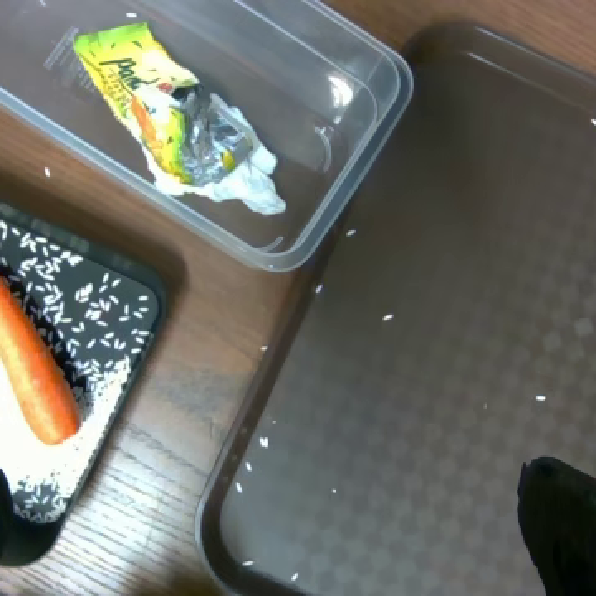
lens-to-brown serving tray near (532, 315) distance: 365 mm
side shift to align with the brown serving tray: Right by 182 mm
